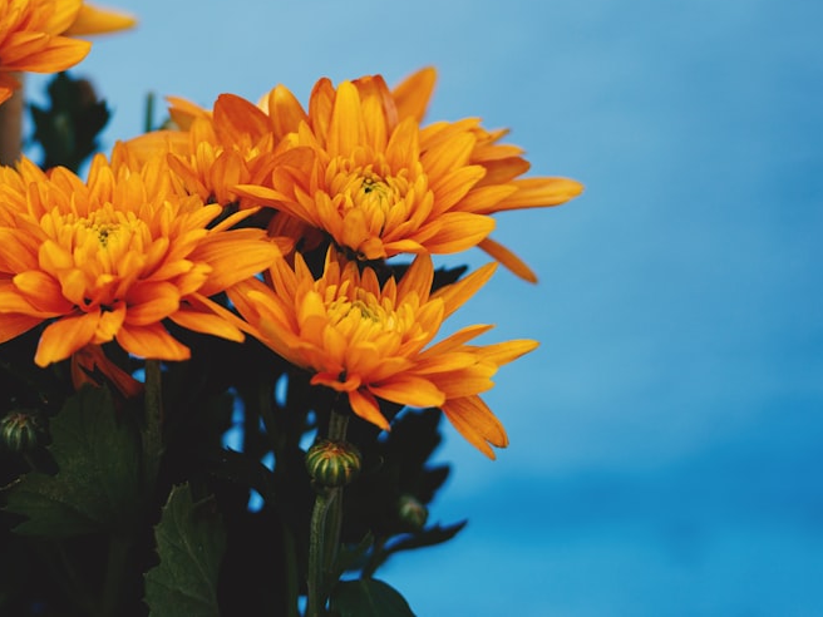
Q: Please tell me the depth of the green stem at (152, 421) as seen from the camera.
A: 28.6cm
